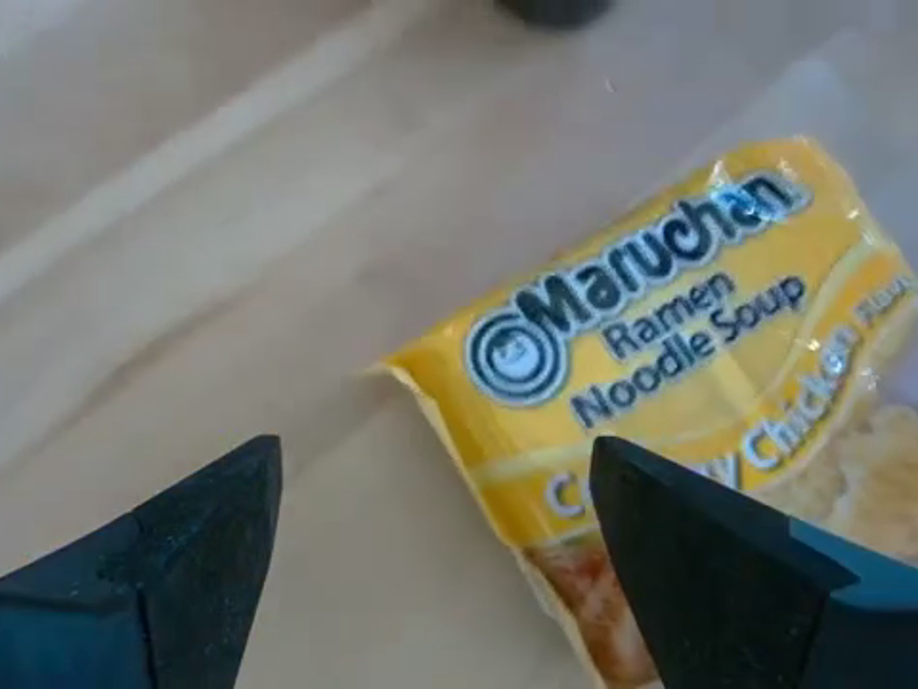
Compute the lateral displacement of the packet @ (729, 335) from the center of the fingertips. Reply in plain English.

The lateral shift required before the jaws line up with the packet @ (729, 335) is 79 millimeters to the right.

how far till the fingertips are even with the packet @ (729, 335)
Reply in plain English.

The approach depth from the fingertips to the packet @ (729, 335) is about 52 millimeters.

